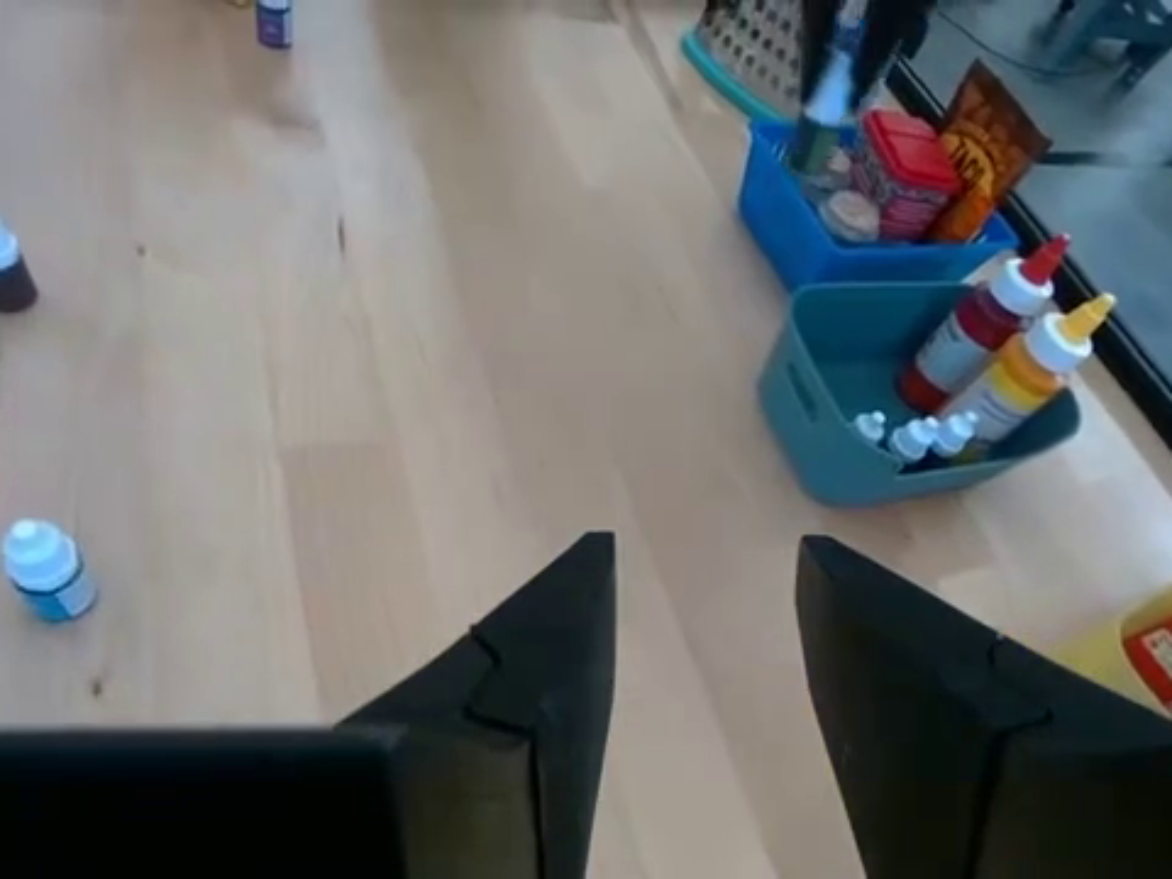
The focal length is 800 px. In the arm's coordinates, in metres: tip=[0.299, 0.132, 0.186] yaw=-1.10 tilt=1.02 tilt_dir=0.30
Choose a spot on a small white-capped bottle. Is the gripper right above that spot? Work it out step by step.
Small white-capped bottle: at (45, 565)
Where the gripper would land: (509, 836)
Error right in the picture ≈ -0.153 m
Error up in the picture ≈ 0.059 m
Picture right, in the arm's axes = (cos(yaw), sin(yaw)) = (cos(-1.10), sin(-1.10)) = (0.454, -0.891)
Picture up, in the arm's axes = (-sin(yaw), cos(yaw)) = (0.891, 0.454)
Move = error right × picture right + error up × picture up = -0.153 × (0.454, -0.891) + 0.059 × (0.891, 0.454) = (-0.017, 0.163) m
New position = tip + move = (0.299, 0.132) + (-0.017, 0.163) = (0.282, 0.295) m
Distance to move = √((-0.017)² + 0.163²) = 0.164 m
Lined up (within 0.02 m)? 0.164 ≥ 0.02, so no
